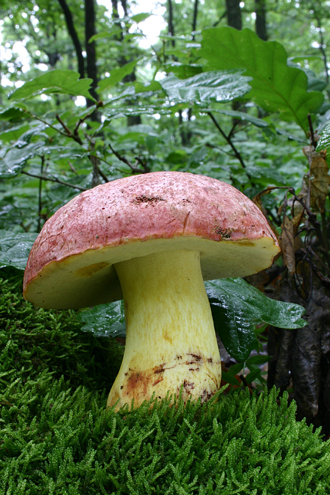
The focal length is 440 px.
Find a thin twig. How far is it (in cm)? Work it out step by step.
Pixel: (40, 193)
Opposite edges: (38, 231), (43, 154)
Apparent span = sqrt((43 - 38)^2 + (231 - 154)^2) = 77 px
Physical span: about 7.2 cm
Distance from the camera = focal length * physical span / apparent span = 440 * 7.2 / 77 = 41.1 cm
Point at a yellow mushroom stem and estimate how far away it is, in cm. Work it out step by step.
Pixel: (166, 330)
Opposite edges: (165, 252), (166, 394)
Apparent span = sqrt((166 - 165)^2 + (394 - 252)^2) = 142 px
Physical span: about 6.7 cm
Distance from the camera = focal length * physical span / apparent span = 440 * 6.7 / 142 = 20.8 cm
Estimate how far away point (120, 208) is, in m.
0.181
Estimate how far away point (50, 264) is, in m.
0.188
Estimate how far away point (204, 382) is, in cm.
20.1
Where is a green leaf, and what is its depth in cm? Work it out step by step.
Pixel: (262, 71)
Opposite edges: (203, 29), (314, 112)
Apparent span = sqrt((314 - 203)^2 + (112 - 29)^2) = 139 px
Physical span: about 10.4 cm
Distance from the camera = focal length * physical span / apparent span = 440 * 10.4 / 139 = 32.9 cm
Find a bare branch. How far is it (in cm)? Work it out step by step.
Pixel: (54, 180)
Opposite edges: (22, 171), (87, 190)
Apparent span = sqrt((87 - 22)^2 + (190 - 171)^2) = 68 px
Physical span: about 5.9 cm
Distance from the camera = focal length * physical span / apparent span = 440 * 5.9 / 68 = 38.2 cm
